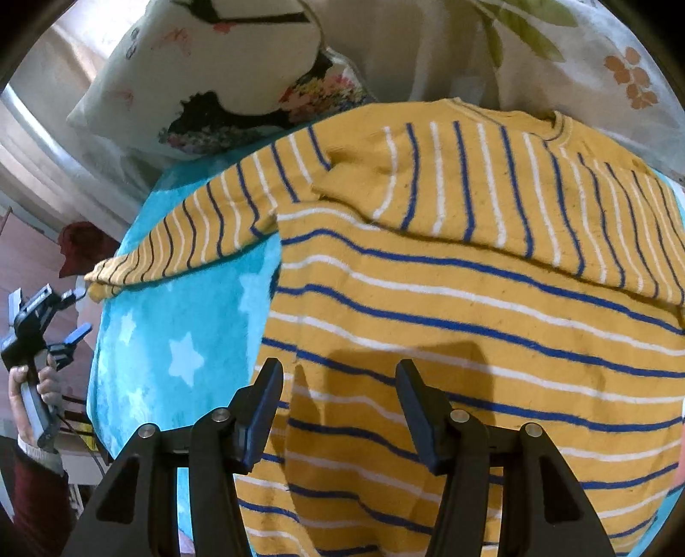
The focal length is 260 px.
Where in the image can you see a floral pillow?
(214, 64)

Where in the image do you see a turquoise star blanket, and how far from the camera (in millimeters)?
[180,343], 220 millimeters

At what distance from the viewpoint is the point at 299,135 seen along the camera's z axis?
228mm

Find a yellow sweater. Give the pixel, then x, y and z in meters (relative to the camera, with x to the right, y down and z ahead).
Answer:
[470,277], at (0.081, -0.010, 0.147)

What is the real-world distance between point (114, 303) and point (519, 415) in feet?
1.573

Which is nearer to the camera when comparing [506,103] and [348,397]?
[348,397]

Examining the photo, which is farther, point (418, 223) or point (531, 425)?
point (418, 223)

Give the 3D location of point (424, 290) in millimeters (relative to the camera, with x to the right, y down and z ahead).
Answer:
(53, -3, 156)

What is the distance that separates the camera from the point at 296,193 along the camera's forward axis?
221mm

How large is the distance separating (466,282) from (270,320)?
0.136 meters

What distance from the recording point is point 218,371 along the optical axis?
0.641 ft

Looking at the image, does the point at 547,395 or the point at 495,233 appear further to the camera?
the point at 495,233

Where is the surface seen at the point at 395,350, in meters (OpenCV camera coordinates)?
(0.033, 0.032, 0.148)

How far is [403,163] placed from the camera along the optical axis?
18.9cm

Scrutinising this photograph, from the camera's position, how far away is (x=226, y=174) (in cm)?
24.5

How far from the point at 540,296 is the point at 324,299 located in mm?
136

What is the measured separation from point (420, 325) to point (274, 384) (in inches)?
3.56

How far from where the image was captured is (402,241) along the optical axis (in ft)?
0.564

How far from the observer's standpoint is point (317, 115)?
252 mm

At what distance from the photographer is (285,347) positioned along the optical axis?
176mm
